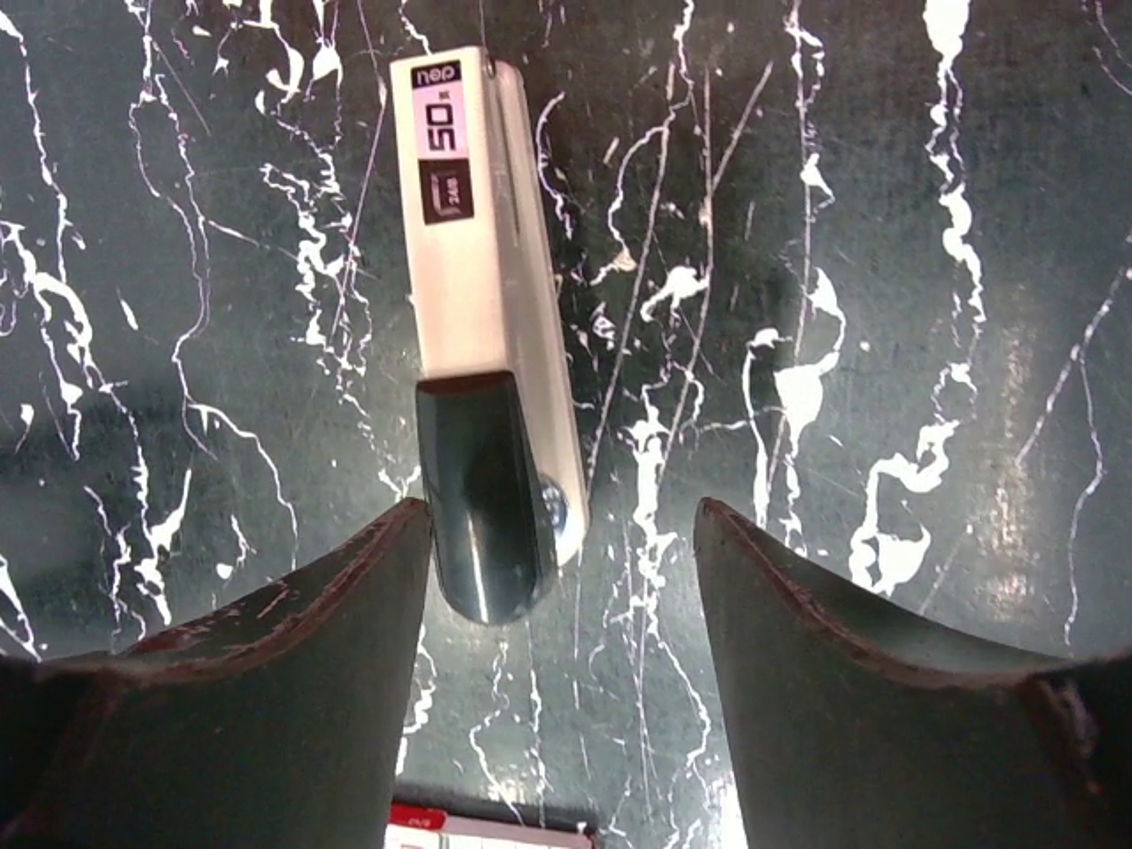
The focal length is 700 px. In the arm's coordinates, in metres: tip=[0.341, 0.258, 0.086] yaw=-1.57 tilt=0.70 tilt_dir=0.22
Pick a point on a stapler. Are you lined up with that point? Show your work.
Stapler: pixel (497, 432)
Where the gripper would land, going straight down: (609, 449)
Offset right in the image ≈ -0.020 m
Offset up in the image ≈ 0.016 m
Image right, in the arm's axes = (cos(yaw), sin(yaw)) = (cos(-1.57), sin(-1.57)) = (0.001, -1.000)
Image up, in the arm's axes = (-sin(yaw), cos(yaw)) = (1.000, 0.001)
Move = offset right × image right + offset up × image up = -0.020 × (0.001, -1.000) + 0.016 × (1.000, 0.001) = (0.016, 0.020) m
Target = tip + move = (0.341, 0.258) + (0.016, 0.020) = (0.357, 0.278) m
Length of the move = √(0.016² + 0.020²) = 0.026 m
Lined up (within 0.02 m)? 0.026 ≥ 0.02, so no
